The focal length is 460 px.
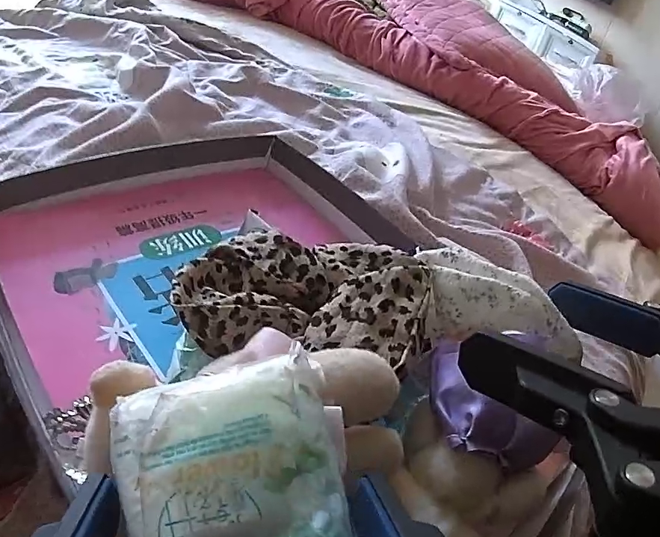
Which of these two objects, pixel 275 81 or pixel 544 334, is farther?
pixel 275 81

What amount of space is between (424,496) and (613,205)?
0.72 metres

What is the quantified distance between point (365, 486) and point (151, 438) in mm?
53

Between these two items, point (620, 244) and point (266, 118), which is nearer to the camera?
point (266, 118)

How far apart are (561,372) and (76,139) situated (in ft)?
1.09

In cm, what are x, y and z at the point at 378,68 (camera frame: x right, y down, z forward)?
(10.6, -38.5, 82.2)

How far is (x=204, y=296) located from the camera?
0.17 metres

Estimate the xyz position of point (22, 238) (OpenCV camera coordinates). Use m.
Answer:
(-0.165, -0.024, 0.212)

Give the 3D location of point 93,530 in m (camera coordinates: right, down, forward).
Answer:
(-0.050, 0.055, 0.077)

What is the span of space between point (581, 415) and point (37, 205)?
0.28m

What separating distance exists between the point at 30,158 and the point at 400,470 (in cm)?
32.2

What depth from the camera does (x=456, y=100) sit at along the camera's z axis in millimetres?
766

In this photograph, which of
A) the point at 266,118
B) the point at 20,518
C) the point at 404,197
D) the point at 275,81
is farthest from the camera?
the point at 275,81

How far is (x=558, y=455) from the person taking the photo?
21.2 cm

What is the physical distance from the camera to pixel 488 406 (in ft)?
0.48

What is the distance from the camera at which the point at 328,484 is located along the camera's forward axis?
0.319ft

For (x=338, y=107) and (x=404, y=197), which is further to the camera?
(x=338, y=107)

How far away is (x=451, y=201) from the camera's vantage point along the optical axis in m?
0.43

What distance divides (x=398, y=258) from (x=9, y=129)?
0.35m

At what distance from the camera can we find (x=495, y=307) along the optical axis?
7.02 inches

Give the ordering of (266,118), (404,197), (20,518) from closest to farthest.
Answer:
(20,518), (404,197), (266,118)

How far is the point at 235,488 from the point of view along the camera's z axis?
0.09 m

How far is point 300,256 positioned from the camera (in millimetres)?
191
